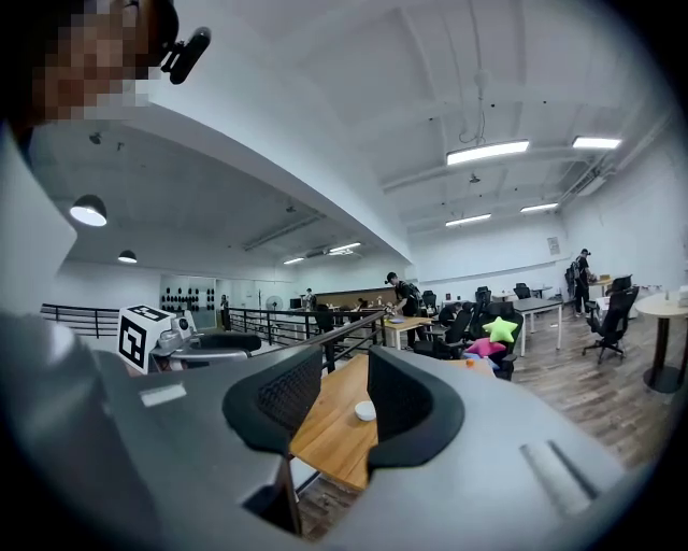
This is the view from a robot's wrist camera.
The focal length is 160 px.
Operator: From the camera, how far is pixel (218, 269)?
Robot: 5.43 m
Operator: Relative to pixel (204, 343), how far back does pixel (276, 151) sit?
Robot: 0.77 m
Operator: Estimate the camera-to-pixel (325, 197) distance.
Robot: 1.42 m
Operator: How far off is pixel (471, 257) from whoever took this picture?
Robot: 4.71 m
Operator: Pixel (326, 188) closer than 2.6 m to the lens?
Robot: yes
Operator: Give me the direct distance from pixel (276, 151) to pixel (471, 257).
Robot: 6.15 m
